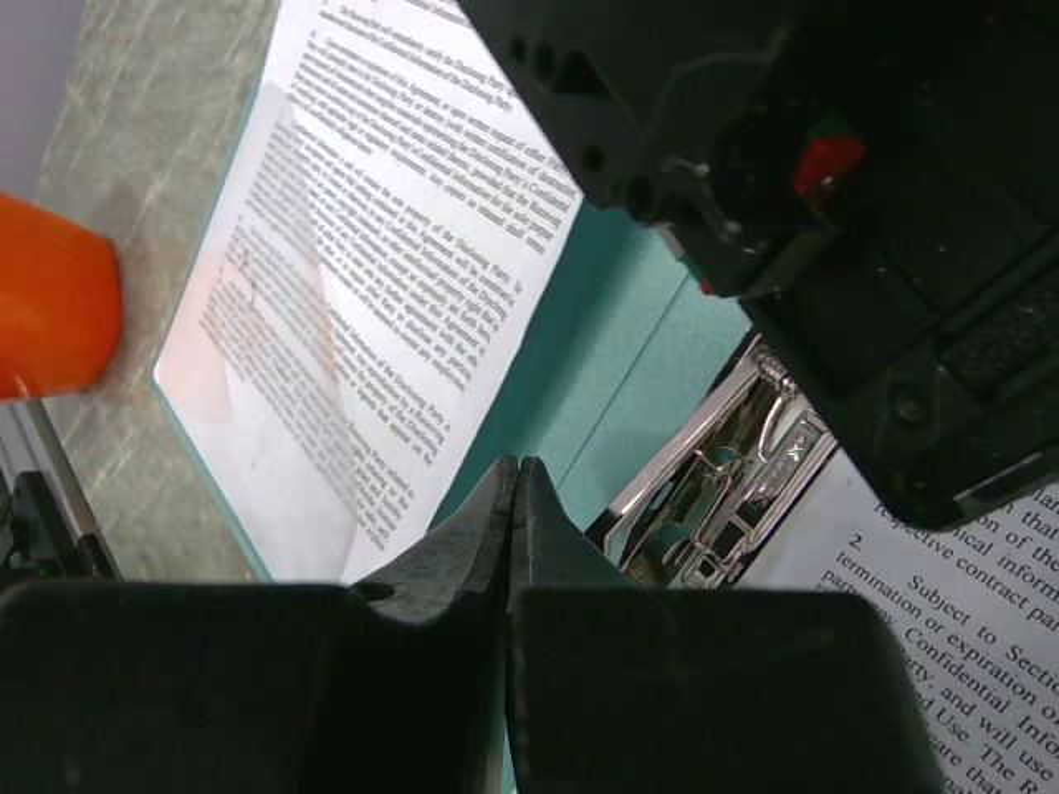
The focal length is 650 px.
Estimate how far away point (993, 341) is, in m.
0.055
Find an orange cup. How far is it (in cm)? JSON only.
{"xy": [60, 288], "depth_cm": 32.8}
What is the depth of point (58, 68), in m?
0.442
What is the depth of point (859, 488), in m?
0.131
